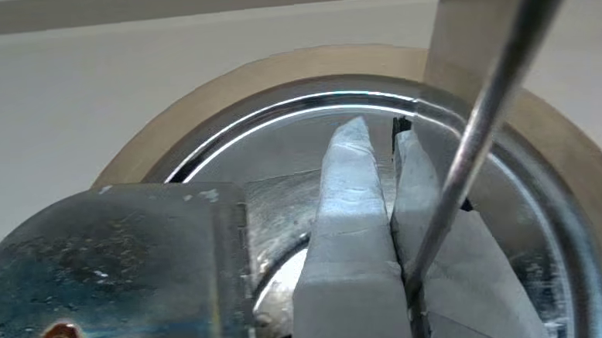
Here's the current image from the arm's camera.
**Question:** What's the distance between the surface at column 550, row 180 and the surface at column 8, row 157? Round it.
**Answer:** Around 28 centimeters, point to point.

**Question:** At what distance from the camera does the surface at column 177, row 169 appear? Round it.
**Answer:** Roughly 26 centimeters from the viewpoint.

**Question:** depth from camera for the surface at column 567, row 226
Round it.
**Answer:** It's roughly 23 centimeters from the lens.

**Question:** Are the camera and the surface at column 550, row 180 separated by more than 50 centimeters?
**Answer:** No.

